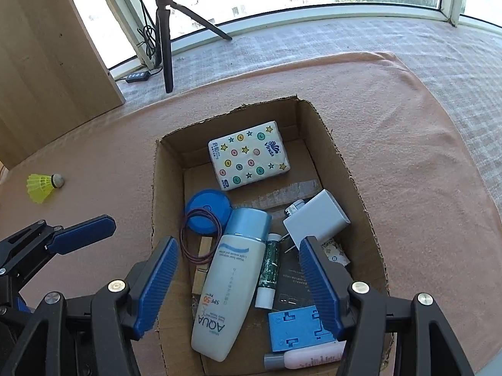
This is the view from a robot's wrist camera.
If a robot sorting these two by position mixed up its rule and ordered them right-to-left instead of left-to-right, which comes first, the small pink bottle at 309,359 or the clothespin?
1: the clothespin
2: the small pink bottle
2: the small pink bottle
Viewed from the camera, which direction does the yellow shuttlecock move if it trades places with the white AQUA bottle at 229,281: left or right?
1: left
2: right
2: right
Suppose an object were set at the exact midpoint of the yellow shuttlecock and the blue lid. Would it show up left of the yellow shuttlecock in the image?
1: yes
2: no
2: no
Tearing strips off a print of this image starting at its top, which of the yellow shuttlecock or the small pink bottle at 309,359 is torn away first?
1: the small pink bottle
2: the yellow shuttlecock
2: the yellow shuttlecock
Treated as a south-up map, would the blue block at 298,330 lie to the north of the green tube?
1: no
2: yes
2: yes
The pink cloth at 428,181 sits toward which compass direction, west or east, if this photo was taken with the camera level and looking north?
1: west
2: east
2: east
